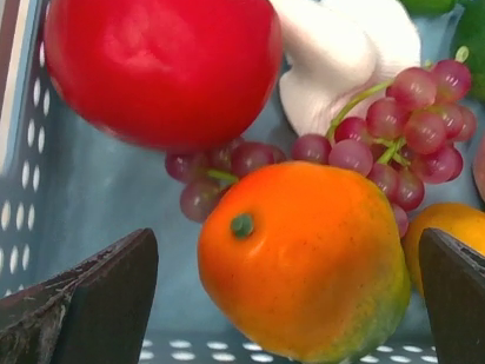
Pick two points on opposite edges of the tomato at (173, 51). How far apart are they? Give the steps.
Physical size ~ 7.6 cm
Opposite edges: (49, 11), (273, 85)
Size in the image = sqrt((273 - 49)**2 + (85 - 11)**2) = 236 px
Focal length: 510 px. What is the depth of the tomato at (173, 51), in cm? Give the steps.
Depth = focal length * physical size / size in the image = 510 * 7.6 / 236 = 16.4 cm
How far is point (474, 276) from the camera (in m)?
0.105
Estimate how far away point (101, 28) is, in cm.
15.3
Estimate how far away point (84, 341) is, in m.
0.096
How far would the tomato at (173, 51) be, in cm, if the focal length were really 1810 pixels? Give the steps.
Depth = focal length * physical size / size in the image = 1810 * 7.6 / 236 = 58.3 cm
